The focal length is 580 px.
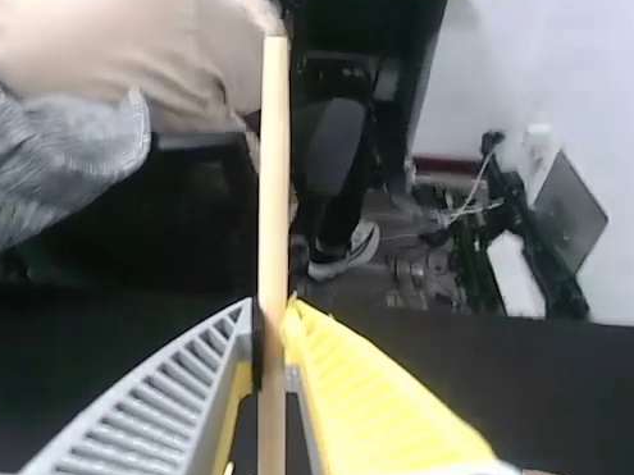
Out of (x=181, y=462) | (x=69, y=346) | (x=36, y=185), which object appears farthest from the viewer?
(x=69, y=346)

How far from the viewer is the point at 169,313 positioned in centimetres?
53.4

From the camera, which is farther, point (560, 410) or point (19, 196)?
point (560, 410)

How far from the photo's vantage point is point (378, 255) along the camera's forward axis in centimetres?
157.1

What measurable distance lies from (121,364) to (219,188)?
17.5 centimetres

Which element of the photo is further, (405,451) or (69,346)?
(69,346)

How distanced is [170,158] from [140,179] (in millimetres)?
34

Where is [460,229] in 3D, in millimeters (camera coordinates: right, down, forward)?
(400, -22, 1648)

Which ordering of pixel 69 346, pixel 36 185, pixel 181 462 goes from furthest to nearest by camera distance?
pixel 69 346 > pixel 36 185 > pixel 181 462

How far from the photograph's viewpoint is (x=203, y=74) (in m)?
0.542

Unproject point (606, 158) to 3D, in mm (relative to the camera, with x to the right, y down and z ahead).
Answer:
(609, -168, 1251)

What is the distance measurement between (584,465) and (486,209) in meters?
1.278

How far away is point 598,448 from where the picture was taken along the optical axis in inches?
19.45

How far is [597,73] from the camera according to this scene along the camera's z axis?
127.3 centimetres

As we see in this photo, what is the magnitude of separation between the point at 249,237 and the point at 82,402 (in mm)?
234

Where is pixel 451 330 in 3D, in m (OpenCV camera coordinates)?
(0.127, 0.088, 0.563)

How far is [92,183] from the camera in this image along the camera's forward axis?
40.6 cm

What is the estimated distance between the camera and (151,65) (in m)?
0.497

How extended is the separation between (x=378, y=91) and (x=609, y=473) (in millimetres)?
1375

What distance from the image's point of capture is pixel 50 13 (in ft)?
1.487

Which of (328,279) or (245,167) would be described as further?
(328,279)

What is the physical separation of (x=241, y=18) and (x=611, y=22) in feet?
3.175

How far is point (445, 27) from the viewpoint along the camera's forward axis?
1.563 m
